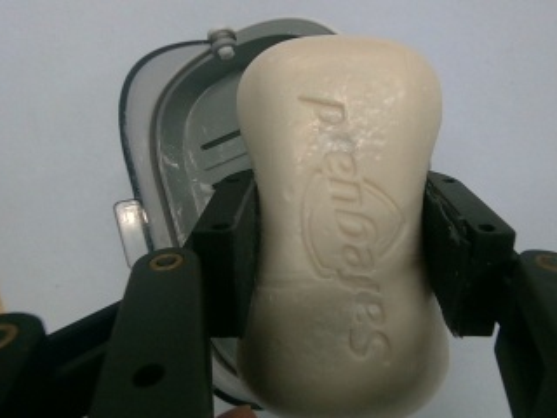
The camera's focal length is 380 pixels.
[INFO] more distant: the point at (30, 235) or the point at (322, 213): point at (30, 235)
[INFO] more distant: the point at (37, 108) or the point at (291, 232): point at (37, 108)
[INFO] more distant: the point at (32, 225) or the point at (340, 286): point at (32, 225)
[INFO] the point at (260, 309) depth (inches): 4
